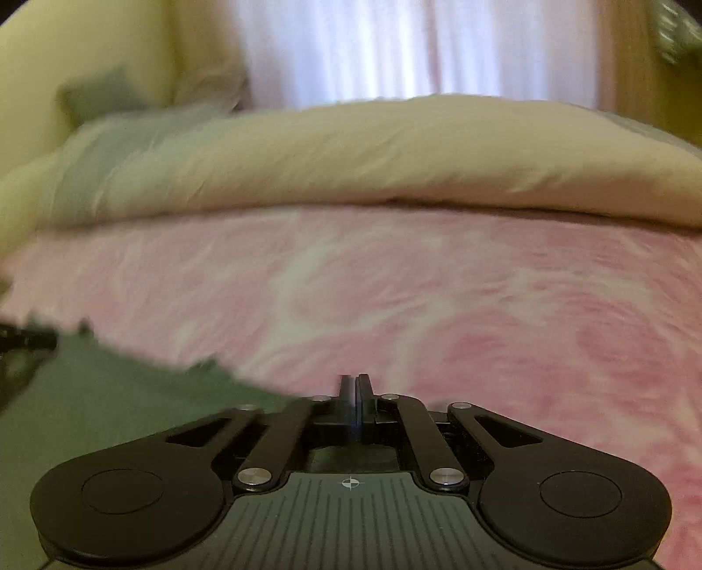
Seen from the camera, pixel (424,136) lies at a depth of 13.8 in.
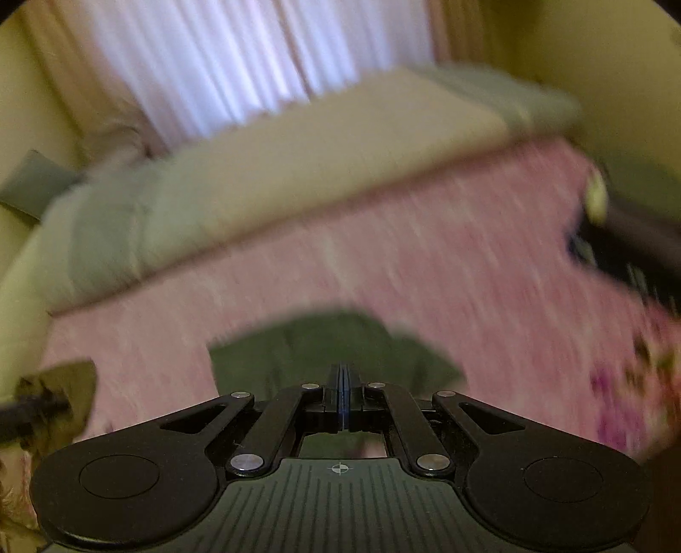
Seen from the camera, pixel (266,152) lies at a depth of 35.4 in.
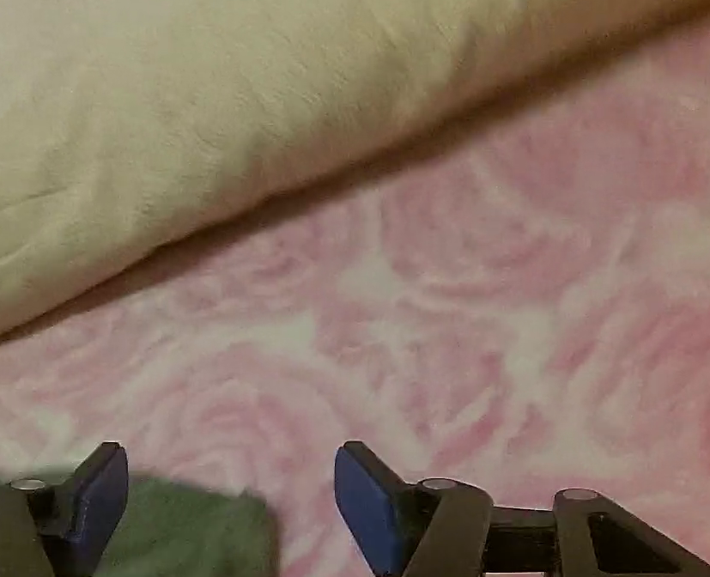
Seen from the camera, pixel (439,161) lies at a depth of 12.0 in.
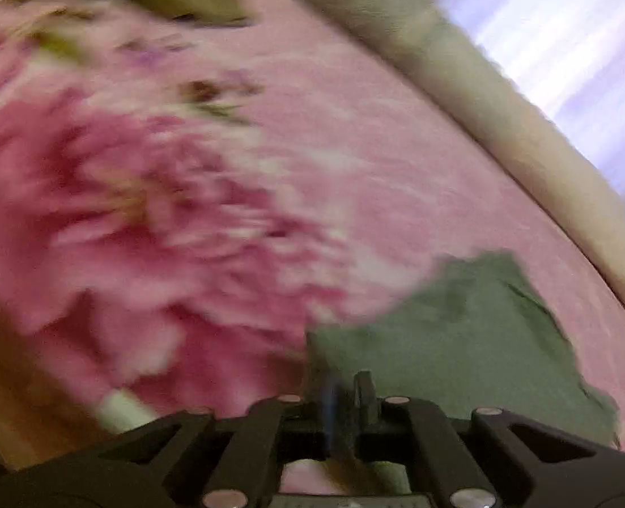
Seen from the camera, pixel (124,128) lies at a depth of 9.6 in.
